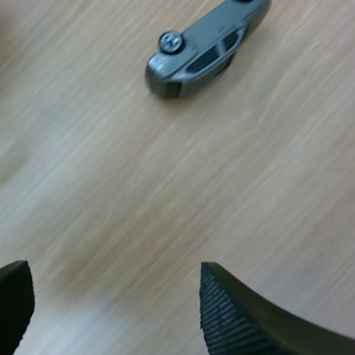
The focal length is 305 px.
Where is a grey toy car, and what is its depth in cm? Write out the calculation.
Location: (207, 49)
Endpoints: (195, 23), (226, 68)
Apparent size = sqrt((226 - 195)**2 + (68 - 23)**2) = 55 px
Real size ~ 2.5 cm
Depth = focal length * real size / apparent size = 305 * 2.5 / 55 = 13.9 cm
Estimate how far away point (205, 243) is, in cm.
14.6
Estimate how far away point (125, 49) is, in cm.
15.1
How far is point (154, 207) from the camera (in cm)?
14.6
